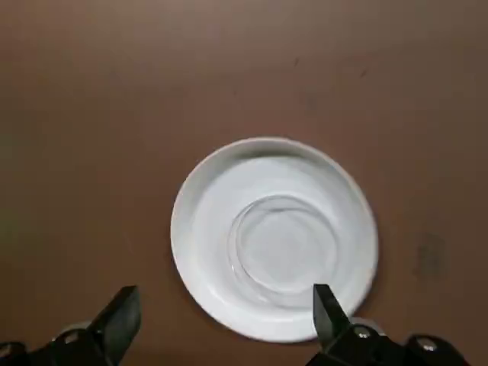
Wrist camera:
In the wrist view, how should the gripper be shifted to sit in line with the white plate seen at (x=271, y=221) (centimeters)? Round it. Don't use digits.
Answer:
right: three centimetres; up: zero centimetres
